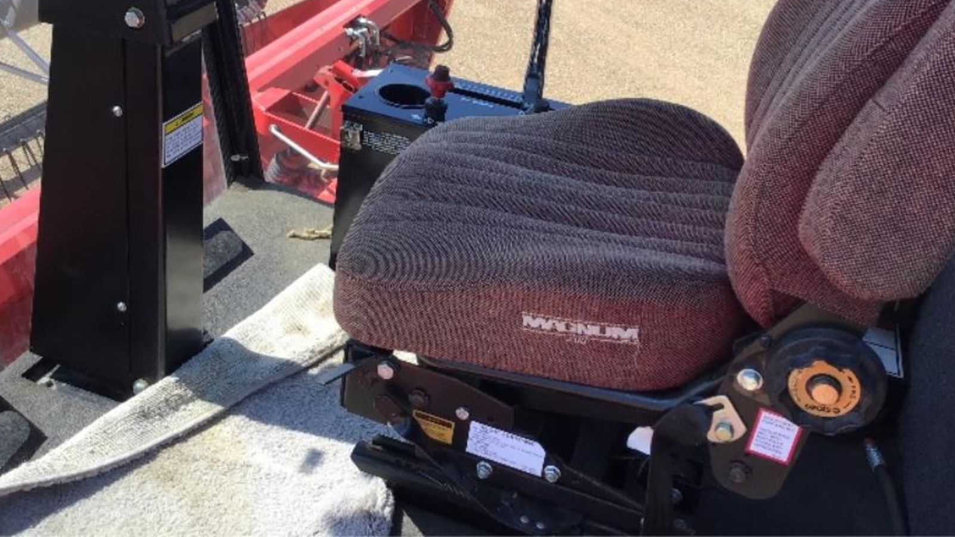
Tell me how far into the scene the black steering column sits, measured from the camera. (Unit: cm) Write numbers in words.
two hundred one centimetres
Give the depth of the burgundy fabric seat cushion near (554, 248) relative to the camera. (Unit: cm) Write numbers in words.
one hundred seventy-six centimetres
